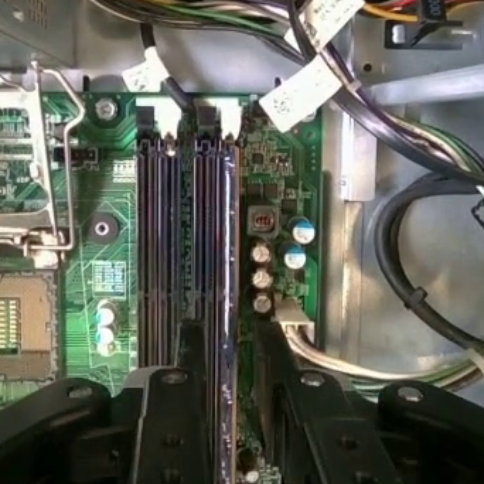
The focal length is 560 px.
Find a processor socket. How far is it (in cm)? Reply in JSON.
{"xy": [0, 316], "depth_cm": 20.7}
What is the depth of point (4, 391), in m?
0.210
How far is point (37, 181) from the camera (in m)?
0.190
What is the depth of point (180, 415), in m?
0.100
